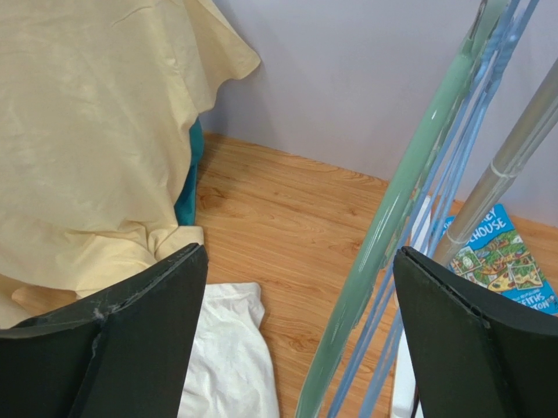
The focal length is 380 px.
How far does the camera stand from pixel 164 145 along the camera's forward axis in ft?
1.845

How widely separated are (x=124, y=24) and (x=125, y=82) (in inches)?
2.62

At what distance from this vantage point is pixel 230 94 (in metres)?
0.684

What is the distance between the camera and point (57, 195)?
512mm

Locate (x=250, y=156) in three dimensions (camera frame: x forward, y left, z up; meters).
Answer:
(0.776, 0.058, 0.108)

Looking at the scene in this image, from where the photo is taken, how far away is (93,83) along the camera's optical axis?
446 mm

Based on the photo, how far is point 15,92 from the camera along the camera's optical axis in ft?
1.324

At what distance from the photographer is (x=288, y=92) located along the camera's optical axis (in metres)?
0.623

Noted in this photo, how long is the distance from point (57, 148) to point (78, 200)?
0.089 m

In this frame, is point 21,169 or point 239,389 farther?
point 239,389

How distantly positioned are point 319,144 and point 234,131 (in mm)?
187

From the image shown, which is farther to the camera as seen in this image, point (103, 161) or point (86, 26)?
point (103, 161)

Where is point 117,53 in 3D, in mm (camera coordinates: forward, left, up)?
(446, 187, 181)

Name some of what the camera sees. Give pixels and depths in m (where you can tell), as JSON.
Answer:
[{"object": "metal pole", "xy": [537, 114], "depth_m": 0.200}, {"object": "hanger", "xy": [406, 183]}]

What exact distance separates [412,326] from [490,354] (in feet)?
0.172

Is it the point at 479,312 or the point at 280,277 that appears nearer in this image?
the point at 479,312

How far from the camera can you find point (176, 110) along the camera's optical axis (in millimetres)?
540

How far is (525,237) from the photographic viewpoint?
63.4 centimetres
